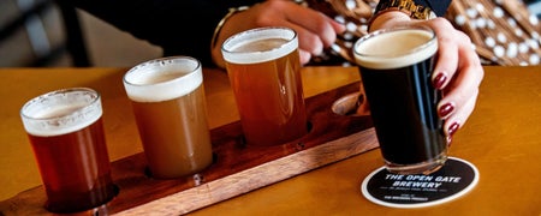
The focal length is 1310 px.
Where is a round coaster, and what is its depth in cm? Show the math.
Position in the image: (421, 185)
Opposite edges: (362, 192), (477, 178)
Span in pixels = √((477 − 362)² + (192 − 178)²) = 116 px
Real span ≈ 9.3 cm
Depth = focal length × real span / span in pixels = 1310 × 9.3 / 116 = 105.0 cm
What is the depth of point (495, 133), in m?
1.122
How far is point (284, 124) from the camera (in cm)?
111.7
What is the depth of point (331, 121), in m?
1.146
